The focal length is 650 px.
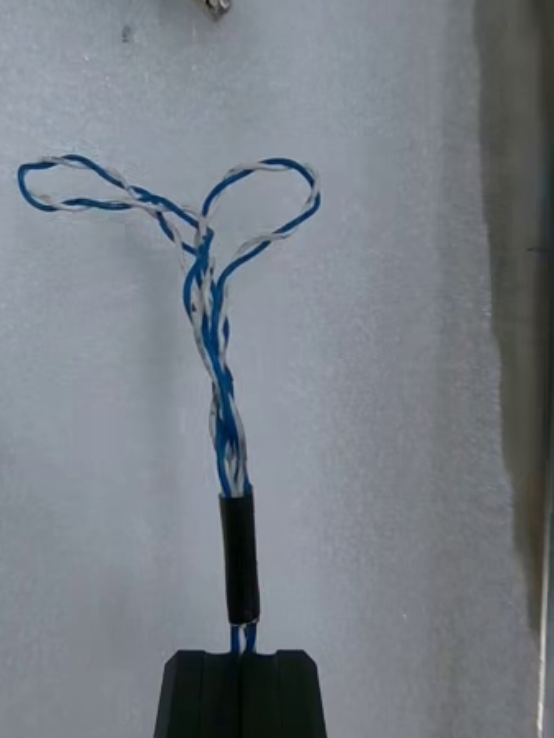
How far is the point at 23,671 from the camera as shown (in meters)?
0.157

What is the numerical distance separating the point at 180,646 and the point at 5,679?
0.141ft

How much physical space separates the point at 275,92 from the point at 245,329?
0.051 metres

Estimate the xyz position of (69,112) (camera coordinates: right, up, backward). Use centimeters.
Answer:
(-4.2, 5.2, -12.9)

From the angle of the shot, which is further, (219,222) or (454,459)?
(454,459)

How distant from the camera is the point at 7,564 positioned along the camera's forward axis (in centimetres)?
14.9

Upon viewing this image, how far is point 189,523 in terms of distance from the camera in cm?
15.6

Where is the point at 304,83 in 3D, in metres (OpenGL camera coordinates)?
(0.006, 0.061, -0.137)

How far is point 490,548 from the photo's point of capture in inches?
6.99

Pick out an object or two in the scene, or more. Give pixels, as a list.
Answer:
- blue-and-white cable (211, 322)

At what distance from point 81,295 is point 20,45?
0.167 ft

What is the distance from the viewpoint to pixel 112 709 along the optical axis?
16.5cm

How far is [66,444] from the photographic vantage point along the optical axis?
0.476ft

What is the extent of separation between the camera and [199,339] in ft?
0.471

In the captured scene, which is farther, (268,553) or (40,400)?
(268,553)

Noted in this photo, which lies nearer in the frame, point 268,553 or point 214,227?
point 214,227

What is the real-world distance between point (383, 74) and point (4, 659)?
0.533 feet

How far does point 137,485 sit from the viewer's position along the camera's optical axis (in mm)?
151
